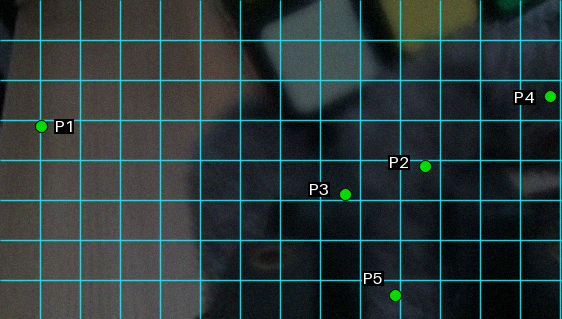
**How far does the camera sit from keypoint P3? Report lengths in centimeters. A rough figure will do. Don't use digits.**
Eight centimetres

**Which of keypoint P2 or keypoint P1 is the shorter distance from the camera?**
Keypoint P2

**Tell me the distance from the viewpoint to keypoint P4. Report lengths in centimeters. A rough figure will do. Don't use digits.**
Eight centimetres

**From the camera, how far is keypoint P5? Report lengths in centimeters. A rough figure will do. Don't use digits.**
Eight centimetres

